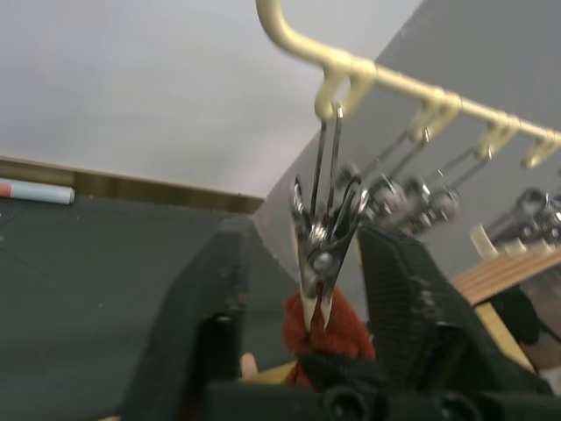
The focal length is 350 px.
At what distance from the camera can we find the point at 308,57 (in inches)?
4.77

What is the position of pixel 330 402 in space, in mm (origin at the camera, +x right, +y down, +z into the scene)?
(7, 26, 46)

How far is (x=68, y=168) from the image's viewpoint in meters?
0.894

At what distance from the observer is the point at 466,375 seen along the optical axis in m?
0.063

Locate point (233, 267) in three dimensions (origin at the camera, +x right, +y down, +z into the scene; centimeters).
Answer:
(-0.9, 1.2, 7.4)

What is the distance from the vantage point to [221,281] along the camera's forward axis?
0.229 ft

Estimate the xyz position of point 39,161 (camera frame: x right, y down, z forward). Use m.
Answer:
(-0.594, -0.121, 0.854)

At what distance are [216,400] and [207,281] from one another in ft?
0.092

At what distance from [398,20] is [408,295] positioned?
1011 mm

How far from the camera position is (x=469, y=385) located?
0.205 feet

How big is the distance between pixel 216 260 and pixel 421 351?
0.046 m

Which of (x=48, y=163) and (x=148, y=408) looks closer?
(x=148, y=408)

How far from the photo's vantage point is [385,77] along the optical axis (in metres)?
0.142

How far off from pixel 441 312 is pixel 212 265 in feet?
0.157

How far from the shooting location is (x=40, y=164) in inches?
33.72

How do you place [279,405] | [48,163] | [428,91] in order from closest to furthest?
[279,405] < [428,91] < [48,163]

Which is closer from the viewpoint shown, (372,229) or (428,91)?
(372,229)

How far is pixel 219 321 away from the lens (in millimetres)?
62

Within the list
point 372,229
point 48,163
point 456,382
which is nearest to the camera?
point 456,382

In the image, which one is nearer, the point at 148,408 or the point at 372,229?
the point at 148,408

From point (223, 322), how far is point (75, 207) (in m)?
1.042

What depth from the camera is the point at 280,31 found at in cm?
11.3
